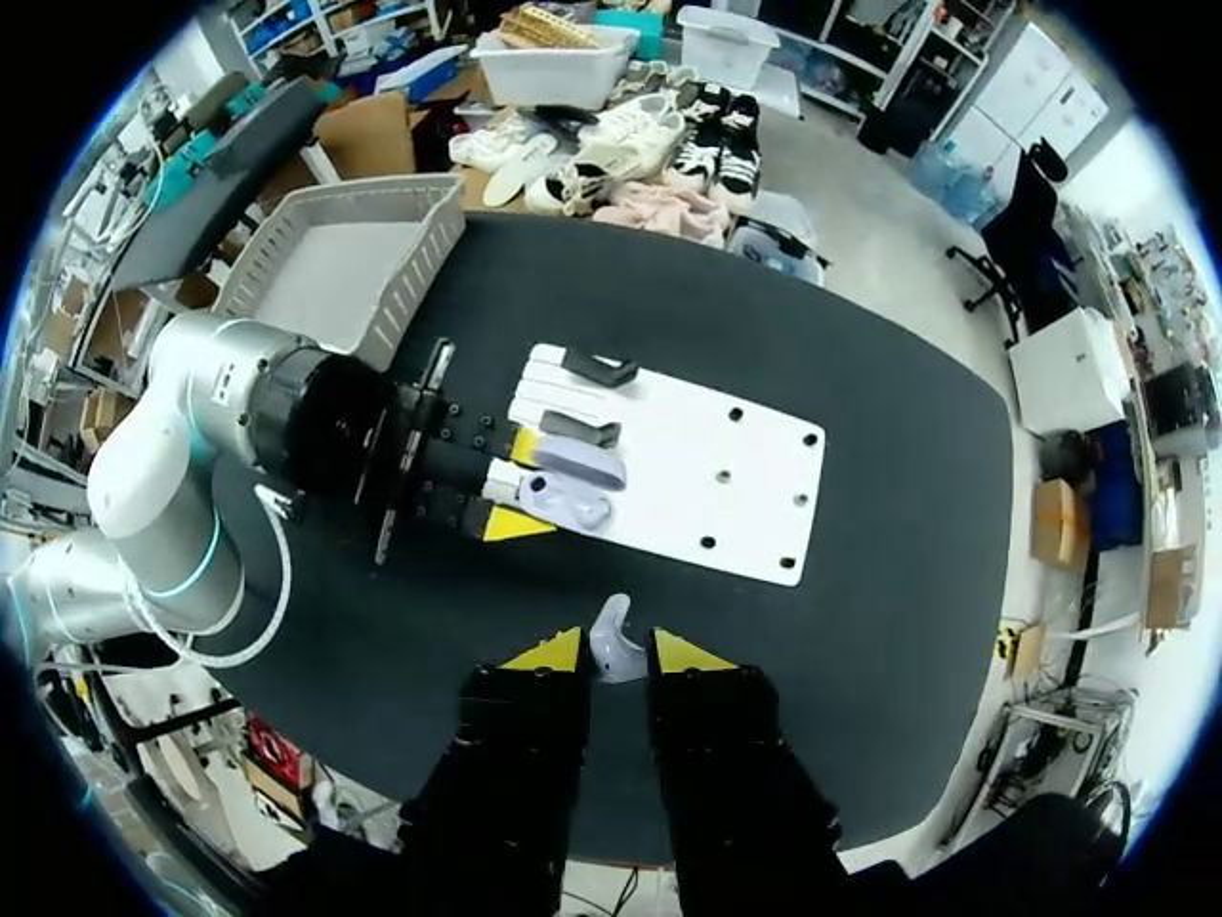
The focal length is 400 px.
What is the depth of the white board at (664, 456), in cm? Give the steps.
Physical size: about 15.8 cm
Edge pixels: (641, 548), (684, 382)
Size in the image = sqrt((684 - 641)^2 + (548 - 382)^2) = 171 px
Depth = focal length * physical size / size in the image = 400 * 15.8 / 171 = 37.0 cm
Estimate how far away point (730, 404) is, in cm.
36.5
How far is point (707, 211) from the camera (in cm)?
63.8
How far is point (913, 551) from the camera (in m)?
0.360
